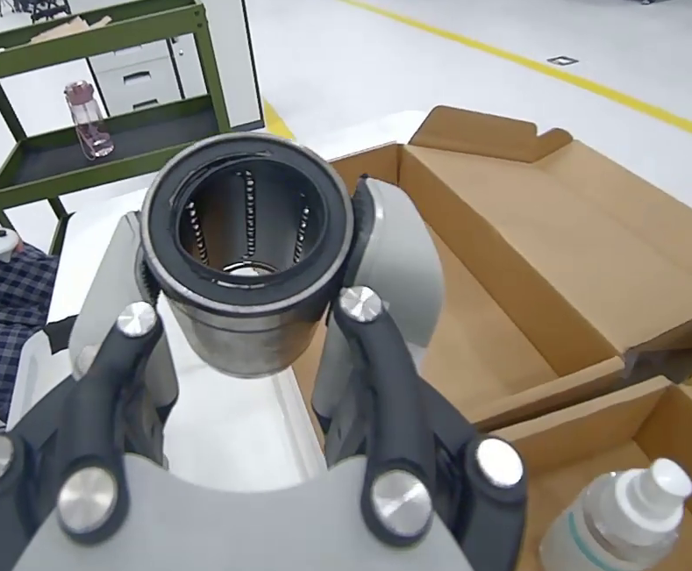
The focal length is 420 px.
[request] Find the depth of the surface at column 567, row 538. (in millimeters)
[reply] About 245 mm
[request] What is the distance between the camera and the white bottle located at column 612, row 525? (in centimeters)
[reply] About 21.0 cm
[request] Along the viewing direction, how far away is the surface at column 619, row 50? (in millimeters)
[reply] About 2404 mm
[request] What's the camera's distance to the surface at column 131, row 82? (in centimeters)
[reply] About 149.6 cm
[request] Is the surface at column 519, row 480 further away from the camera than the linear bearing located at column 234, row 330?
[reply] No
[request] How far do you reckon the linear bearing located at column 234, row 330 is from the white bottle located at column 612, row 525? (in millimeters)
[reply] About 200 mm
